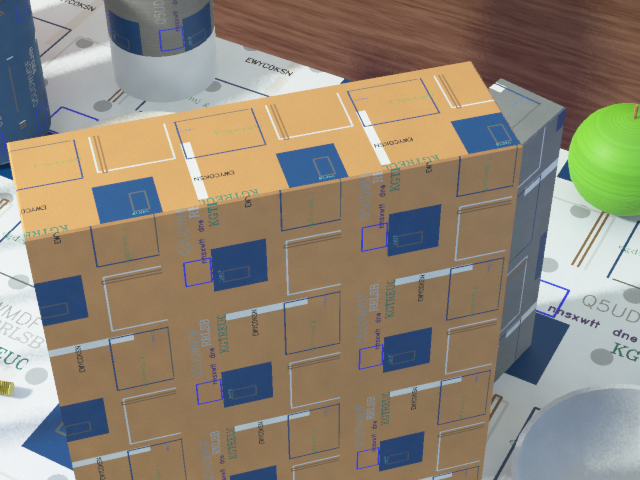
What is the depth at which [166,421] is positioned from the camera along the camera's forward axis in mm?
547

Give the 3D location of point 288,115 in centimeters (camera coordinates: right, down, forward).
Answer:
(-1.2, -4.6, 51.1)

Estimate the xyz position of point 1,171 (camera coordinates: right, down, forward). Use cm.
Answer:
(-21.5, -4.6, 92.7)

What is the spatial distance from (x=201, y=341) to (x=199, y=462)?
0.073 m

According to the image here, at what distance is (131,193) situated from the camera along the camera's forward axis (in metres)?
0.480

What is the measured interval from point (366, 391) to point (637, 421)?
238 millimetres

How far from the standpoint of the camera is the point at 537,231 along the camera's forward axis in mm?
734

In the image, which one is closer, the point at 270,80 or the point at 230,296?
the point at 230,296

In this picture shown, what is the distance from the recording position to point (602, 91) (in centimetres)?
116.8

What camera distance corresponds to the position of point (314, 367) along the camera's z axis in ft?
1.803

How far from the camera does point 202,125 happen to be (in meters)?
0.507

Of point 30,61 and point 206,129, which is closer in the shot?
point 206,129

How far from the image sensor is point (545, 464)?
2.400ft

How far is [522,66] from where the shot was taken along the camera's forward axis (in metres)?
1.194

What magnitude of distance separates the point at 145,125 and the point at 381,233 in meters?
0.096

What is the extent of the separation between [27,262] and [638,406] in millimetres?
384

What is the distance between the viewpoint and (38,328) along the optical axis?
82.2cm

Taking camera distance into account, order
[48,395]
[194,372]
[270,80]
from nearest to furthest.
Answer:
1. [194,372]
2. [48,395]
3. [270,80]

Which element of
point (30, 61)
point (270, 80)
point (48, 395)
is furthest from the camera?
point (270, 80)

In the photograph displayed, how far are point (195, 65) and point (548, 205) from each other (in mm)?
336

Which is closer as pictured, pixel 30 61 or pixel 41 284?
pixel 41 284

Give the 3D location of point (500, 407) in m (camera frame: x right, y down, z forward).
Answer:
(0.102, 0.095, 0.776)

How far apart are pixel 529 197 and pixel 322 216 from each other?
9.22 inches
